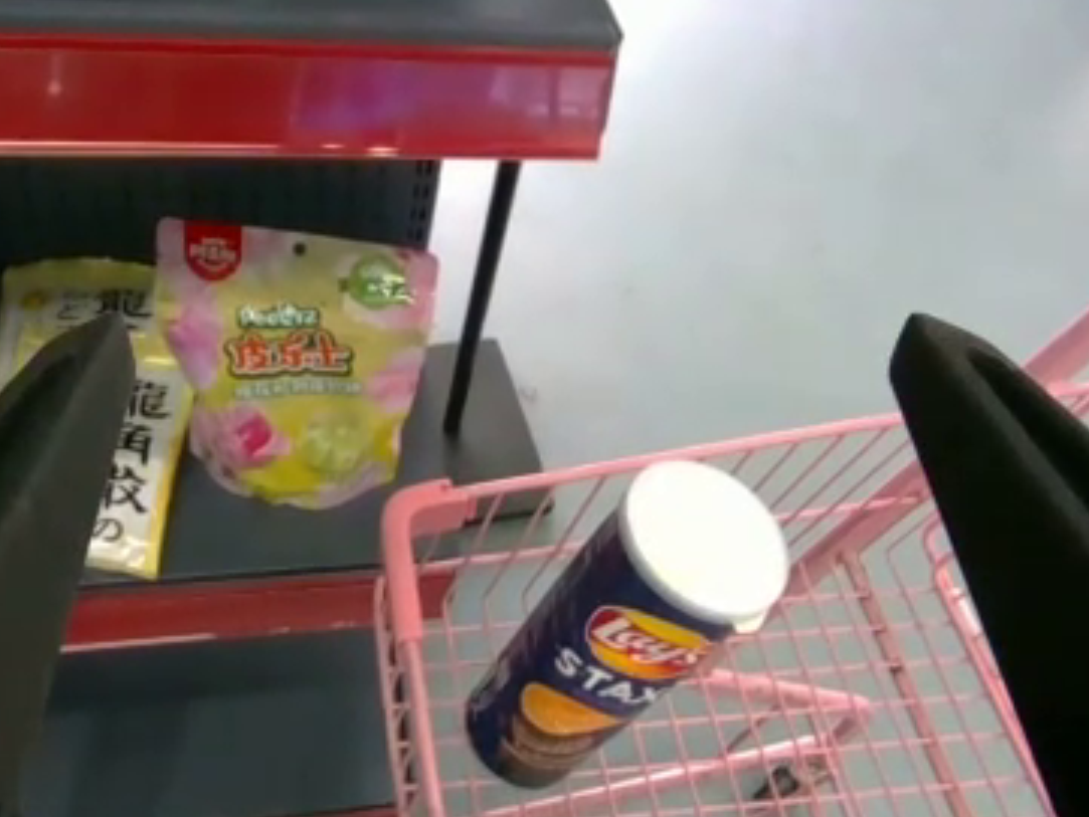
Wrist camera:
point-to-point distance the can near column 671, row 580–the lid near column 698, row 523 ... 1.1 inches
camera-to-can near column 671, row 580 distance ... 14.2 inches
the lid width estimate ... 2.6 inches
